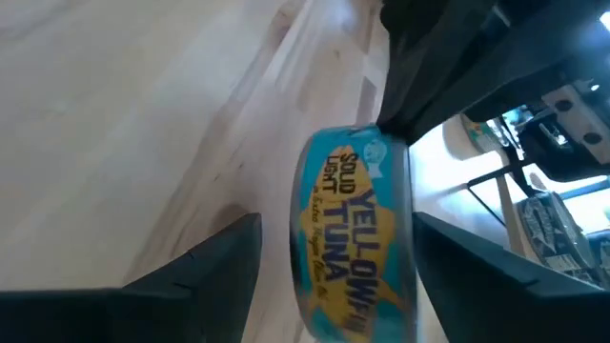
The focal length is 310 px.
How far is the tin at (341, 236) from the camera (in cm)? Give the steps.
Real size ≈ 3.6 cm
Edges: (290, 240), (411, 232)
Size in pixels = √((411 − 290)² + (240 − 232)²) = 121 px
Depth = focal length × real size / size in pixels = 310 × 3.6 / 121 = 9.2 cm
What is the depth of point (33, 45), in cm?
12.2
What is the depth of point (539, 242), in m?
0.31
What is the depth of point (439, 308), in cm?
8.7
